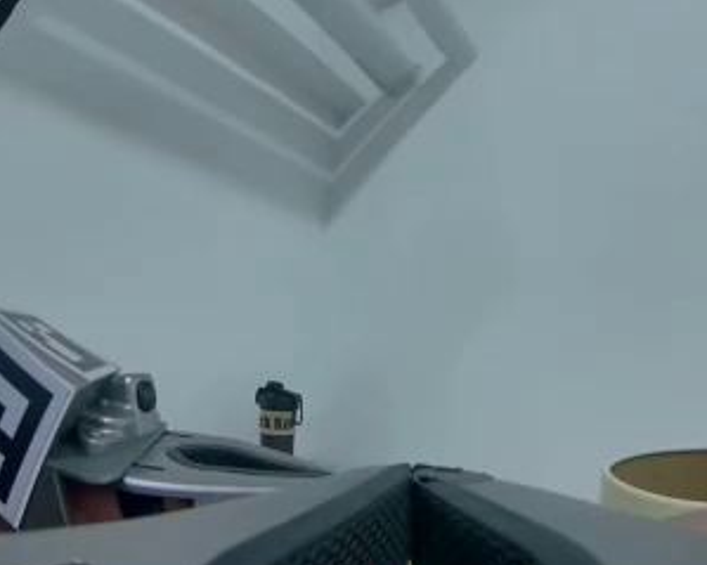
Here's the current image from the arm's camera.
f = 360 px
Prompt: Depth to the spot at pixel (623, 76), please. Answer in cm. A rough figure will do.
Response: 59 cm

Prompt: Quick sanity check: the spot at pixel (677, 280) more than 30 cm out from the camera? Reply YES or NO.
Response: YES

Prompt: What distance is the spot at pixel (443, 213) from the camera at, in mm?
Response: 831 mm

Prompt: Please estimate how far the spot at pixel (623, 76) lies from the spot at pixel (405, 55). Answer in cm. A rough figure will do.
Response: 63 cm

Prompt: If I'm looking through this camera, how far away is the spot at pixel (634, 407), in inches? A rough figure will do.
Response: 18 in

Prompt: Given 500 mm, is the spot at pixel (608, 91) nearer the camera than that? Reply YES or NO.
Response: NO

